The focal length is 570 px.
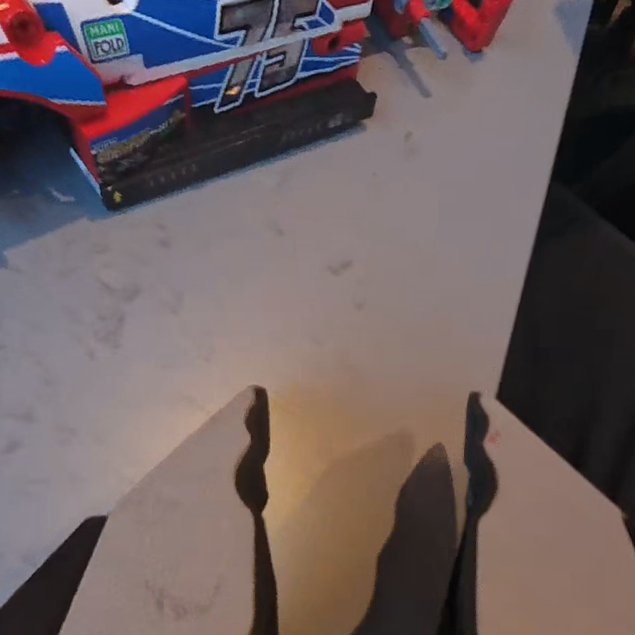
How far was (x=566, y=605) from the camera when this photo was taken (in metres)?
0.07

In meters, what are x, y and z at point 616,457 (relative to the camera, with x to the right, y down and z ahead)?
(0.158, 0.075, 0.280)

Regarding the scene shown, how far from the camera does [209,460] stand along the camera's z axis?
10.4cm

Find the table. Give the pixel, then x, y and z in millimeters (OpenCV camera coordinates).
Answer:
(56, 393), at (-65, 22, 150)

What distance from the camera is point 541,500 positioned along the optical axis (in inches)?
3.45

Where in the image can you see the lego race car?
[56,45]

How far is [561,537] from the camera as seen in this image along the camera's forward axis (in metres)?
0.08

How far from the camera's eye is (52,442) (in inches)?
5.66

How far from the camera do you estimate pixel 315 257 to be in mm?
190

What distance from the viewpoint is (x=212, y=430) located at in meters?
0.11

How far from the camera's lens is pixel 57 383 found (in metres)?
0.15
